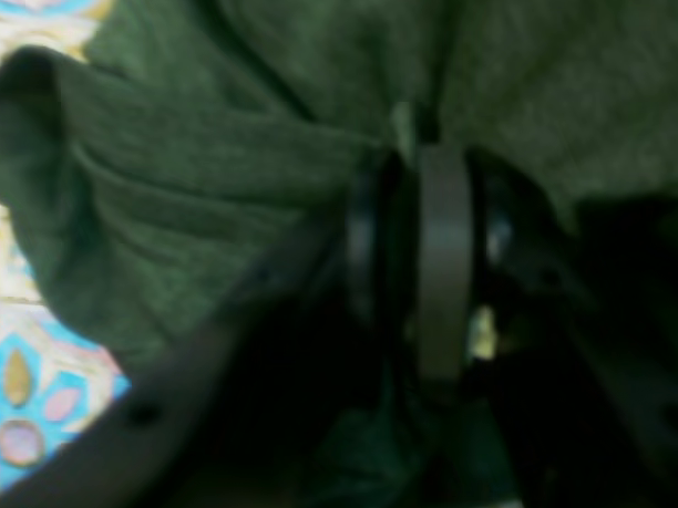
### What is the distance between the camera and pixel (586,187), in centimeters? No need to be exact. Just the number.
11

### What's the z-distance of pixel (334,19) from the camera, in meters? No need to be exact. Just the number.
0.12

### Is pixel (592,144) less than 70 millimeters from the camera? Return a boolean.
false

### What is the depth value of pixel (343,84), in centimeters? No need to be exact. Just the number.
13

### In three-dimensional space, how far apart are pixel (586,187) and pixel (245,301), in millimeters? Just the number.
71

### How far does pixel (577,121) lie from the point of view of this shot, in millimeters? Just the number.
111

